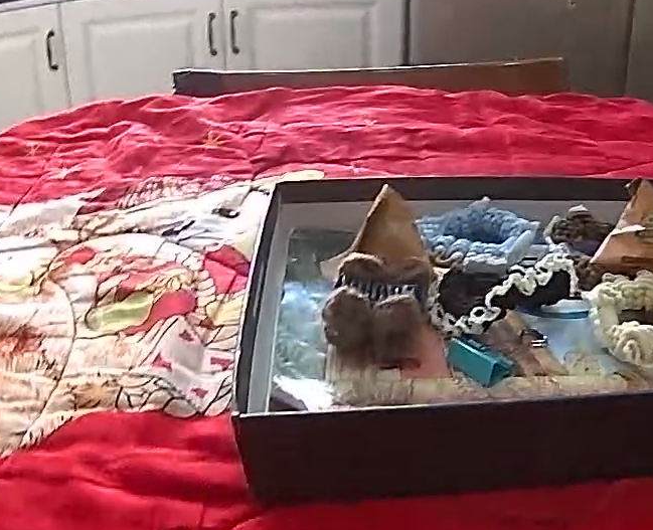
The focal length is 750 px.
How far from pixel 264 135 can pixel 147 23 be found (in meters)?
1.411

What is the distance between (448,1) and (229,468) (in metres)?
1.354

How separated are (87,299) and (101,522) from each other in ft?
0.578

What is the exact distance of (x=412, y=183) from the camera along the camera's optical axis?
436mm

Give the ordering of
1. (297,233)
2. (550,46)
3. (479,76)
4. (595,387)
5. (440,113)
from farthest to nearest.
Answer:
1. (550,46)
2. (479,76)
3. (440,113)
4. (297,233)
5. (595,387)

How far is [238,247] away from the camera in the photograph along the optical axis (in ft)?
1.485

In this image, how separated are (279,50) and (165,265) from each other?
153.9 cm

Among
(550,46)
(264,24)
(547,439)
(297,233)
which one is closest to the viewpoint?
(547,439)

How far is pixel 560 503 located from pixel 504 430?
38 millimetres

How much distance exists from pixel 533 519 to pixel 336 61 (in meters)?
1.740

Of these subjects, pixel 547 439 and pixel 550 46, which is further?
pixel 550 46

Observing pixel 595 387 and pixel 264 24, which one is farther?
pixel 264 24

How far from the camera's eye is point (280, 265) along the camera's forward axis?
0.407 m

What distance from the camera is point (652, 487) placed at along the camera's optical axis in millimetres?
257

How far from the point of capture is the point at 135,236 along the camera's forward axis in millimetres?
480

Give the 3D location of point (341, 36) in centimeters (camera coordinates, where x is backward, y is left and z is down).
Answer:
(-184.8, -2.5, -58.1)

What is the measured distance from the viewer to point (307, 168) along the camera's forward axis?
56.5cm

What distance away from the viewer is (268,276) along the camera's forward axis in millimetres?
377

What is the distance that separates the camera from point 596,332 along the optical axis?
32.4 cm

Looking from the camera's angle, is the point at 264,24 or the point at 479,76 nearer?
the point at 479,76

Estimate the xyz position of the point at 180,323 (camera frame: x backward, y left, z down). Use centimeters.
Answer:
(-36.8, 7.3, 2.8)

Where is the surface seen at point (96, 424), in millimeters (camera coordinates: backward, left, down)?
(-310, 101, 66)

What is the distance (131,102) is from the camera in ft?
2.321
